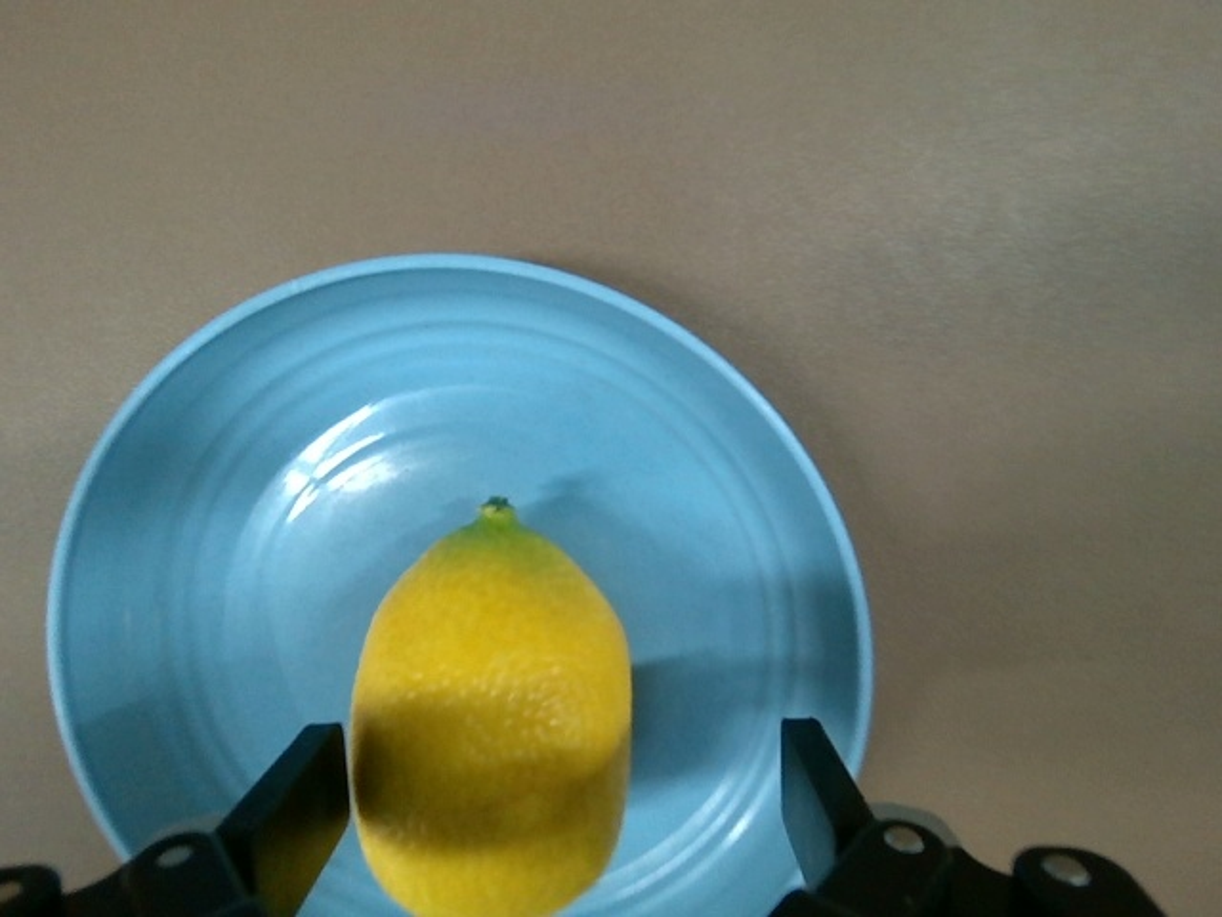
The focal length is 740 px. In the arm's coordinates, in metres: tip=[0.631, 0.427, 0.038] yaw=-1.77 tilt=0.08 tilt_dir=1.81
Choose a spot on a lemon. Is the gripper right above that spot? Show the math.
Lemon: pixel (493, 677)
Going straight down, the gripper lands at: (567, 730)
Offset right in the image: about -0.011 m
Offset up in the image: about 0.021 m
Image right, in the arm's axes = (cos(yaw), sin(yaw)) = (cos(-1.77), sin(-1.77)) = (-0.198, -0.980)
Image up, in the arm's axes = (-sin(yaw), cos(yaw)) = (0.980, -0.198)
Move = offset right * image right + offset up * image up = -0.011 * (-0.198, -0.980) + 0.021 * (0.980, -0.198) = (0.023, 0.007) m
Target = tip + move = (0.631, 0.427) + (0.023, 0.007) = (0.654, 0.434) m
Length of the move = sqrt(0.023^2 + 0.007^2) = 0.024 m
Lined up (within 0.02 m)? 0.024 >= 0.02, so no
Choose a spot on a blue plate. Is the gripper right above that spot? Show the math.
Blue plate: pixel (340, 419)
Going straight down, the gripper lands at: (567, 730)
Offset right in the image: about -0.059 m
Offset up in the image: about 0.068 m
Image right, in the arm's axes = (cos(yaw), sin(yaw)) = (cos(-1.77), sin(-1.77)) = (-0.198, -0.980)
Image up, in the arm's axes = (-sin(yaw), cos(yaw)) = (0.980, -0.198)
Move = offset right * image right + offset up * image up = -0.059 * (-0.198, -0.980) + 0.068 * (0.980, -0.198) = (0.078, 0.044) m
Target = tip + move = (0.631, 0.427) + (0.078, 0.044) = (0.709, 0.471) m
Length of the move = sqrt(0.078^2 + 0.044^2) = 0.090 m
Lined up (within 0.02 m)? 0.090 >= 0.02, so no
